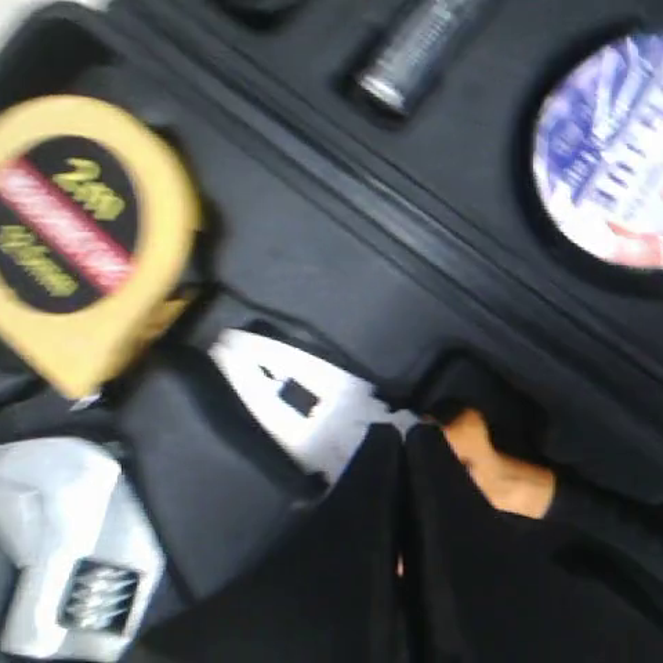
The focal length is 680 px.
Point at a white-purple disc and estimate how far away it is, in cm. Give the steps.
Position in the image: (660, 145)
Edge pixels: (660, 35), (660, 270)
Size in the image = 270 - 35 = 235 px
Physical size: about 5.0 cm
Distance = focal length * physical size / size in the image = 680 * 5.0 / 235 = 14.5 cm
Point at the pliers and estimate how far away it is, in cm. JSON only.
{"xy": [358, 416], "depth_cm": 15.9}
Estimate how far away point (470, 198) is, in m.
0.15
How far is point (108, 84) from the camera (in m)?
0.17
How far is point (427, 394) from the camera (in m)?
0.16
